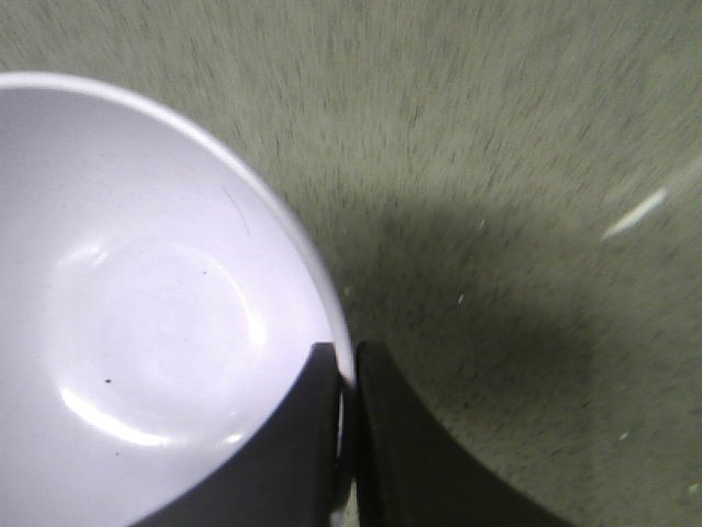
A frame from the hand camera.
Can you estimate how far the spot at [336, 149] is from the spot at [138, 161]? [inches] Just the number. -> 9.6
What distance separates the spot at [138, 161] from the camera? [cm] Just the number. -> 15.0
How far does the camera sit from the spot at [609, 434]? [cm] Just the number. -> 33.2
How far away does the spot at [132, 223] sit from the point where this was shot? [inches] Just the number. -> 6.5
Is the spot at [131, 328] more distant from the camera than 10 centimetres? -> yes
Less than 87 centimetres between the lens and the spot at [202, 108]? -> yes
